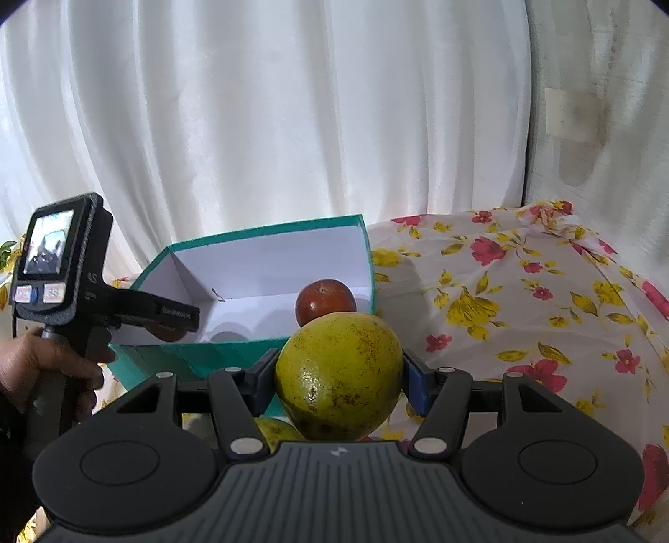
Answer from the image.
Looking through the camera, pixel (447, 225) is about 54.4 cm away.
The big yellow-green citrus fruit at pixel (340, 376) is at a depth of 9.8 cm.
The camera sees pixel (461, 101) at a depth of 44.6 cm.
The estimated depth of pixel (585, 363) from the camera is 25.5 cm.
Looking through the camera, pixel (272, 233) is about 39.2 cm away.
